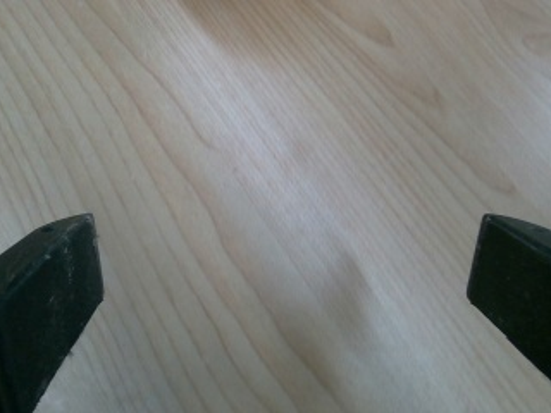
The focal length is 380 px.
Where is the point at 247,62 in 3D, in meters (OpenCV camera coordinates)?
(-0.013, -0.063, 0.164)

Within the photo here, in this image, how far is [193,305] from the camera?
14.3 centimetres

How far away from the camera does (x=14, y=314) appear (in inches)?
2.29

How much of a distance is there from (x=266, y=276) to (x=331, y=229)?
0.105 ft

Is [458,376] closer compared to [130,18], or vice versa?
[458,376]

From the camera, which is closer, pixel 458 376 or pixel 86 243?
pixel 86 243

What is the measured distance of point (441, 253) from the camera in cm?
15.3

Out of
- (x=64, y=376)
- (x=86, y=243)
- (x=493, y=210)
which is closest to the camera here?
(x=86, y=243)

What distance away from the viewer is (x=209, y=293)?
144 mm

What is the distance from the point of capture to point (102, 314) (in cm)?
14.0

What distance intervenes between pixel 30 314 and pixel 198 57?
13.2 centimetres

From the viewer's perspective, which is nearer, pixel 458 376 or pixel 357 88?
pixel 458 376

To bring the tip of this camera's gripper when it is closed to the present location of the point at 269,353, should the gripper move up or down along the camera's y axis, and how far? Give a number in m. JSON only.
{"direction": "down", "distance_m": 0.049}

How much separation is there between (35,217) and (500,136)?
197mm

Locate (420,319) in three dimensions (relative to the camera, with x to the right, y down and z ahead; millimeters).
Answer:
(56, 44, 147)

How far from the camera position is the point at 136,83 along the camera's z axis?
6.24 inches

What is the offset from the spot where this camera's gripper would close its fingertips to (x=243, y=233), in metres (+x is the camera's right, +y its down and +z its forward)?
(-0.015, 0.004, 0.037)

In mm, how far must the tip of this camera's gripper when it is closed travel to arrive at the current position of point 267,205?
40

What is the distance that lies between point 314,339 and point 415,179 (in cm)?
7.7

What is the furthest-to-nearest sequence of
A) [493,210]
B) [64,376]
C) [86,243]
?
[493,210] > [64,376] > [86,243]

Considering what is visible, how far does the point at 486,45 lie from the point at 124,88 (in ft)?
0.531

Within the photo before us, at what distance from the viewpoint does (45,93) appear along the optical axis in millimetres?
155

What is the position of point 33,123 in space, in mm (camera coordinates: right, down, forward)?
(-103, -36, 152)

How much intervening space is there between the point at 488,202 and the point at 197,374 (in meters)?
0.135

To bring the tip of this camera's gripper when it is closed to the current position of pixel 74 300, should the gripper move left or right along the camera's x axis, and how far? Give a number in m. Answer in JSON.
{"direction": "left", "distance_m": 0.045}

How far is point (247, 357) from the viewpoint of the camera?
14.0 cm

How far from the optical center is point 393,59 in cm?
16.8
